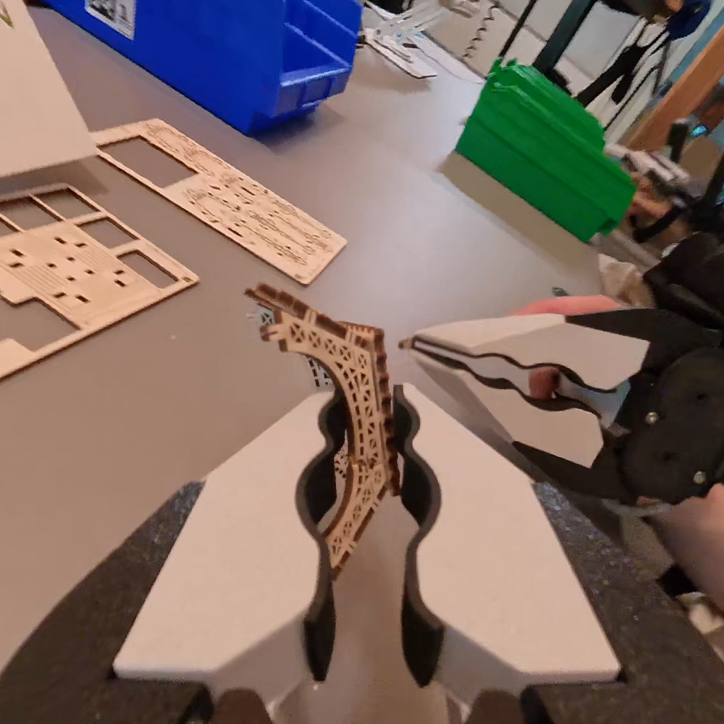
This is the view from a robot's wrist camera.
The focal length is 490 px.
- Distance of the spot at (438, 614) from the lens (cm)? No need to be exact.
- Roughly 7 centimeters
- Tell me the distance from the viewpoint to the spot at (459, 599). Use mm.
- Roughly 68 millimeters
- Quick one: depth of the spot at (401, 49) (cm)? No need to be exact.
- Roughly 121 centimeters
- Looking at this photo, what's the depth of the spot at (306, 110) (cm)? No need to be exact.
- Roughly 57 centimeters
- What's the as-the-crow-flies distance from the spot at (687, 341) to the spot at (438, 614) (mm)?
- Roughly 207 millimeters
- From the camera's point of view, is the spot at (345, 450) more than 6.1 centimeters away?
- Yes
